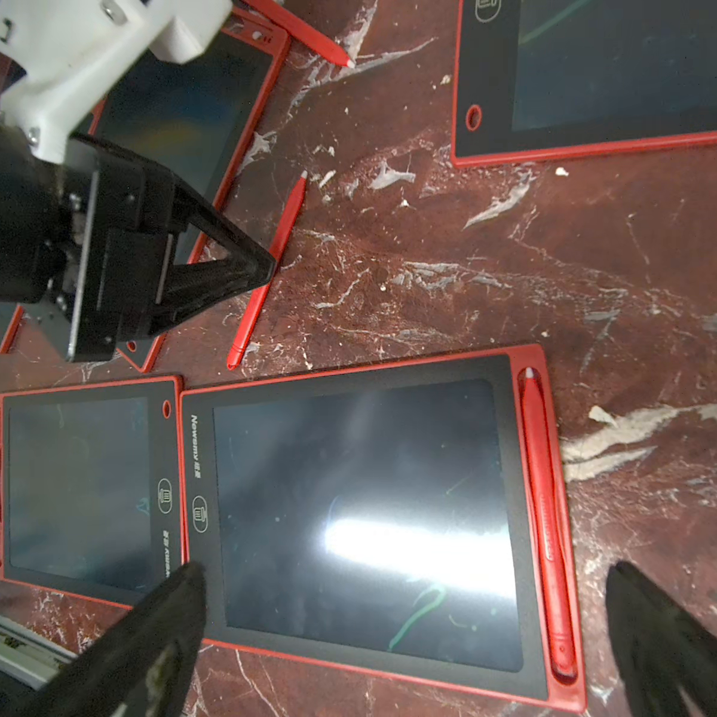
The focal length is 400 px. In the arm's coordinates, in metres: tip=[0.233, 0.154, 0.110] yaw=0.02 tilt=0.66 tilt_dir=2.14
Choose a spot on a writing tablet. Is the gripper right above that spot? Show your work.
Writing tablet: pixel (87, 486)
Going straight down, the gripper lands at: (484, 491)
Error right in the picture ≈ -0.290 m
Error up in the picture ≈ -0.024 m
Picture right, in the arm's axes = (cos(yaw), sin(yaw)) = (cos(0.02), sin(0.02)) = (1.000, 0.020)
Picture up, in the arm's axes = (-sin(yaw), cos(yaw)) = (-0.020, 1.000)
Move = error right * picture right + error up * picture up = -0.290 * (1.000, 0.020) + (-0.024) * (-0.020, 1.000) = (-0.290, -0.030) m
New position = tip + move = (0.233, 0.154) + (-0.290, -0.030) = (-0.057, 0.124) m
Distance to move = sqrt((-0.290)^2 + (-0.030)^2) = 0.292 m
Lined up (within 0.02 m)? 0.292 >= 0.02, so no
